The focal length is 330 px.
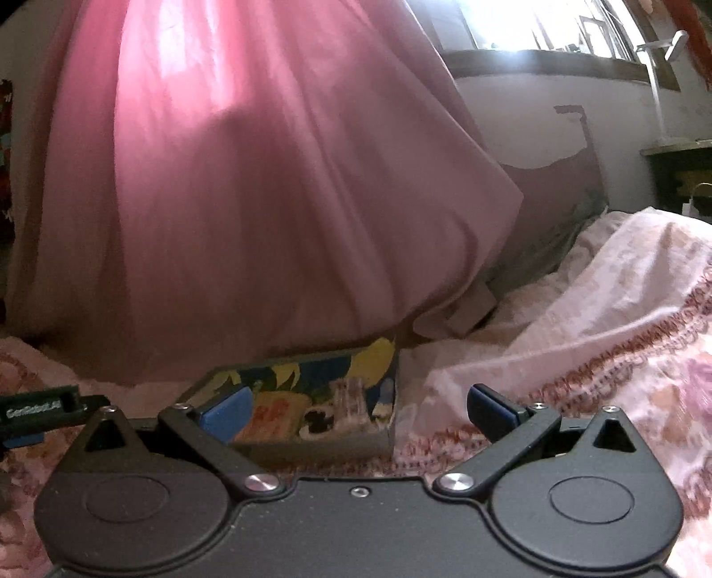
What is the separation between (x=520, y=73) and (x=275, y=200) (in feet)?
2.14

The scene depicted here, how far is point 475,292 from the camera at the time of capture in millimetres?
585

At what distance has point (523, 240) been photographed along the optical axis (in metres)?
0.67

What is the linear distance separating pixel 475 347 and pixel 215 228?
1.887ft

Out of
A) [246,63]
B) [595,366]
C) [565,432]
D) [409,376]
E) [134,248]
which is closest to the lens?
[565,432]

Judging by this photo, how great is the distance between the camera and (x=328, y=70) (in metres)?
0.51

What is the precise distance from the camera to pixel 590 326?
0.33 m

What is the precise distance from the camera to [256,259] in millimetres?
671

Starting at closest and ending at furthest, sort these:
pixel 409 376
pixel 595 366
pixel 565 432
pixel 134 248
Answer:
pixel 565 432
pixel 595 366
pixel 409 376
pixel 134 248

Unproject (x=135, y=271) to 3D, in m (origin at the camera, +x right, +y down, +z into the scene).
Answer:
(-0.528, -0.082, 0.650)

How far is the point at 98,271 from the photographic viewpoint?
0.70 meters

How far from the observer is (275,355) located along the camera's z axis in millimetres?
656

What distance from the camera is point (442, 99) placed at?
0.50m

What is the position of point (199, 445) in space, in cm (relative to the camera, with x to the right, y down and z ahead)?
(-3.8, 3.3, 6.8)

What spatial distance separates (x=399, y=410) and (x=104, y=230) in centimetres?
85.8

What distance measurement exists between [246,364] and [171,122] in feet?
1.86

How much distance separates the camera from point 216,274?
682 millimetres

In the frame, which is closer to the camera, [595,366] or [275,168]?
[595,366]

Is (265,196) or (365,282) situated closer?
(365,282)

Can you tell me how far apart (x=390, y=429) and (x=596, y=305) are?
11.48 inches

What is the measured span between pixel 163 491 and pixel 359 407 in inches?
12.92

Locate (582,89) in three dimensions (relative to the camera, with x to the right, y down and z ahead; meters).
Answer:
(0.570, -0.557, 0.570)

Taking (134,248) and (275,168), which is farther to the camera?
(134,248)
